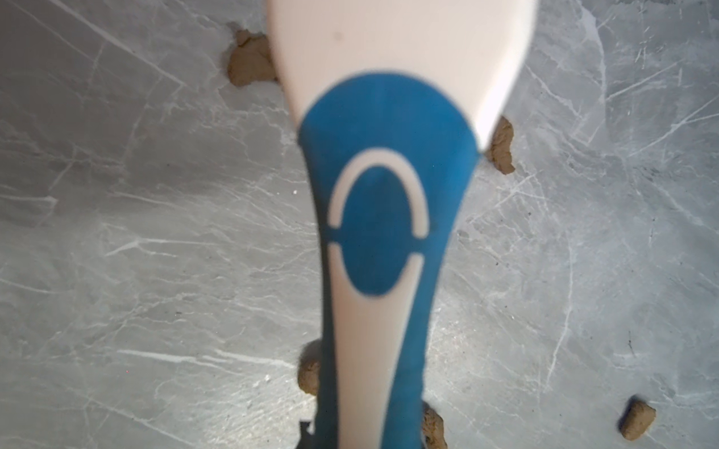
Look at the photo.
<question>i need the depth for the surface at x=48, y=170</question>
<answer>159 millimeters</answer>
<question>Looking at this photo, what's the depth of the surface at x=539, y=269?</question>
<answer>235 millimeters</answer>
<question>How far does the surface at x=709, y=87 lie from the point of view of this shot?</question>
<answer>265 millimeters</answer>
